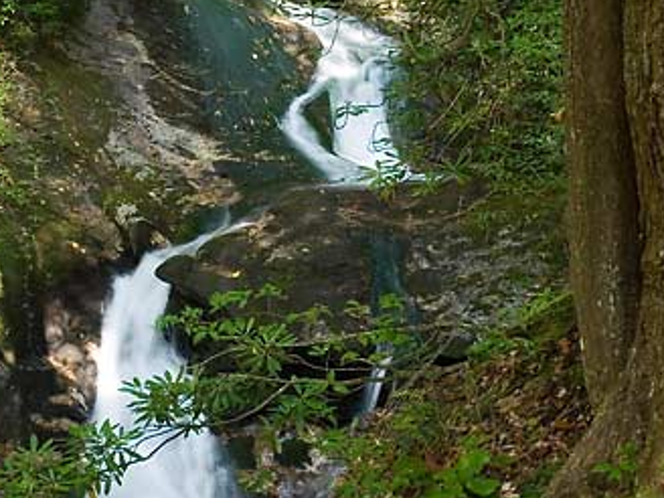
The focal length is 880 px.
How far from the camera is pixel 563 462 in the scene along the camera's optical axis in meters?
2.54

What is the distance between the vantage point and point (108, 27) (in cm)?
1044

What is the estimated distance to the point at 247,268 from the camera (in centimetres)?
737

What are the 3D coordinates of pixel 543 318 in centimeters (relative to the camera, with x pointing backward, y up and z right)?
(-346, -27, 80)

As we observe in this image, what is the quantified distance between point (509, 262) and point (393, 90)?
3307 mm

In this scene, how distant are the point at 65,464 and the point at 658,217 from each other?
1.91 metres

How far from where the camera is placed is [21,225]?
7519mm

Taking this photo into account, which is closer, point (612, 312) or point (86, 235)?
point (612, 312)

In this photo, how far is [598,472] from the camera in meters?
2.21

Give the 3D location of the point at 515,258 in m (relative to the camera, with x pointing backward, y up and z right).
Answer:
(-7.33, -0.08, 1.47)

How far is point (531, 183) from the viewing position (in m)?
4.54

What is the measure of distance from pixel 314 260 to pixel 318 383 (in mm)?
4568

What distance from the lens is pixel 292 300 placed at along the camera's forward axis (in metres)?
7.08

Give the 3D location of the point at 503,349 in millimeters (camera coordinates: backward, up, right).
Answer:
(-3424, -380, 641)

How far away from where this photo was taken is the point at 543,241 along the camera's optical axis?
711cm

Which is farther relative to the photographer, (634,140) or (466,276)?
(466,276)

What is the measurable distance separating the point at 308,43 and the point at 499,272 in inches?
215

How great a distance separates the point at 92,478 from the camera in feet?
8.87

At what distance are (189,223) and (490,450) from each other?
588 cm

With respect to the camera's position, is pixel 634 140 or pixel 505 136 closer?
pixel 634 140

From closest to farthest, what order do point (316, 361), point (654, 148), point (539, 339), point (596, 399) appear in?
point (654, 148) < point (596, 399) < point (539, 339) < point (316, 361)

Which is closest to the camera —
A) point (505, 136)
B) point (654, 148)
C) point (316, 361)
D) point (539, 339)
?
point (654, 148)

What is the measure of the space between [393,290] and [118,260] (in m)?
2.53
